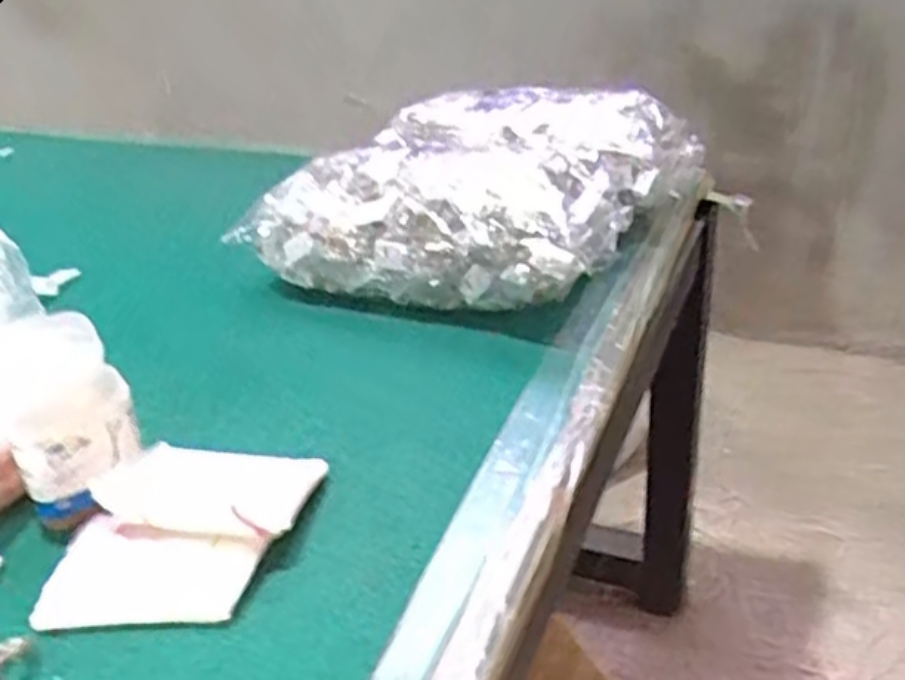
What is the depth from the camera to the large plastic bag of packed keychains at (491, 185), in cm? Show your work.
Edge pixels: (257, 201), (678, 197)
Real span across the view: about 34.2 cm
Apparent span = sqrt((678 - 257)^2 + (201 - 197)^2) = 421 px
Focal length: about 940 px
Depth = focal length * real span / apparent span = 940 * 34.2 / 421 = 76.4 cm
